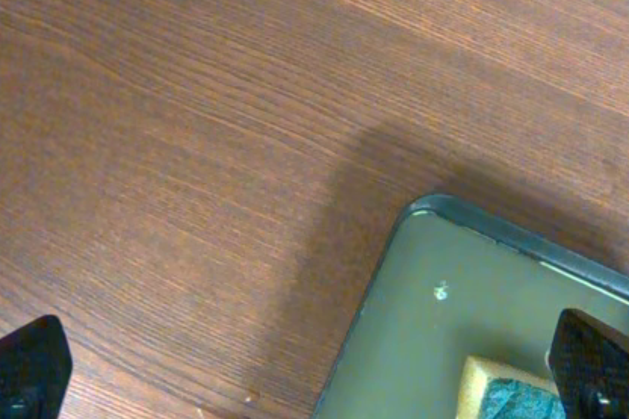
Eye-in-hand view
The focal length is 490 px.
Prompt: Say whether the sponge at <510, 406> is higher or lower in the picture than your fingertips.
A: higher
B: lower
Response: B

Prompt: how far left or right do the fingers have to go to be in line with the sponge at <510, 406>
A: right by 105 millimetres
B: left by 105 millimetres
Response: A

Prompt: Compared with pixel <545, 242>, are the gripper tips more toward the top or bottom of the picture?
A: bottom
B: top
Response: A

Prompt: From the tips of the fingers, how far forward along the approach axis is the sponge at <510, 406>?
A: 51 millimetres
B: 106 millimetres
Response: B

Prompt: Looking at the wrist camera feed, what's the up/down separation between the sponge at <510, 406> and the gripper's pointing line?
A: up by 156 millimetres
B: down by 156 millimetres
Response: B

